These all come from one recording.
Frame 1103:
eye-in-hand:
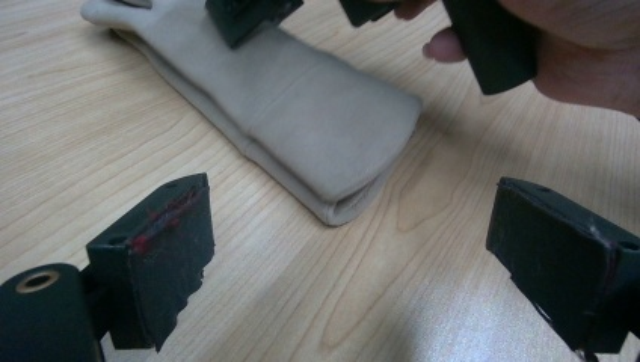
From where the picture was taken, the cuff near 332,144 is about 5.6 inches away.
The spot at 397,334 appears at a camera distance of 4.5 inches.
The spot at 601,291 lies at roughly 2.4 inches from the camera.
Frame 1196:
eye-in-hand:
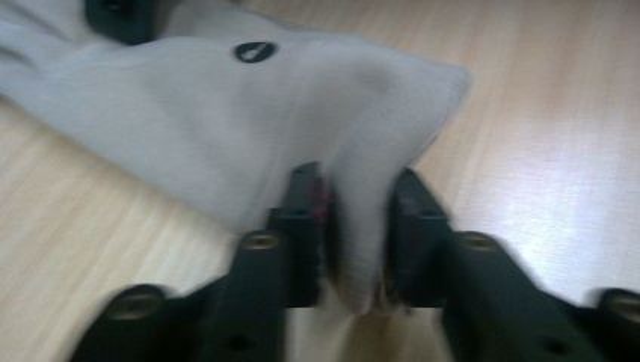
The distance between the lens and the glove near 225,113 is 4.7 inches.
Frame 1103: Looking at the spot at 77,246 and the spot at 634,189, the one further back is the spot at 634,189.
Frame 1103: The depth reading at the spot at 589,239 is 2.5 inches.
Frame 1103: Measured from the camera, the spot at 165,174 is 6.0 inches away.
